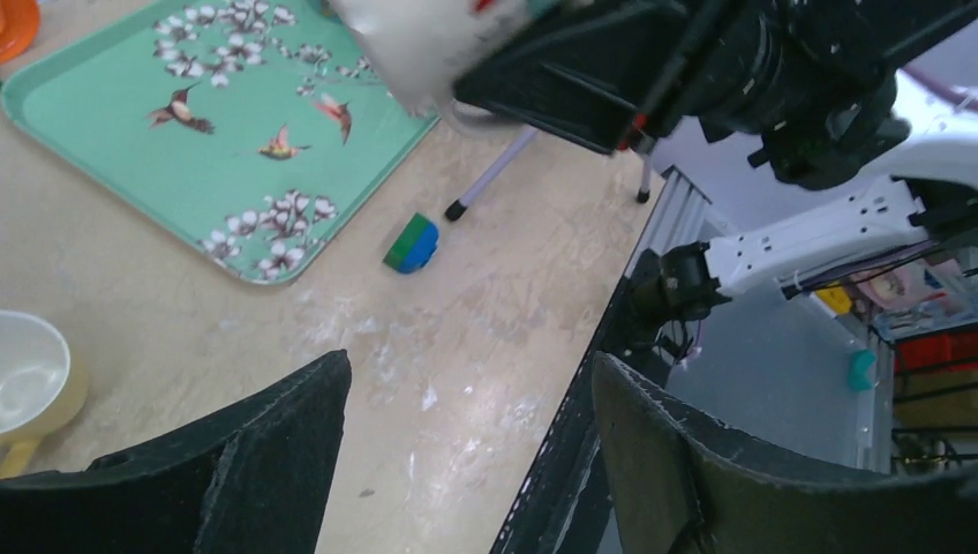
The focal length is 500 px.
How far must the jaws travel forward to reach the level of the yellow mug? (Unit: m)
0.121
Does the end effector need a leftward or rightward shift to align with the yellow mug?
left
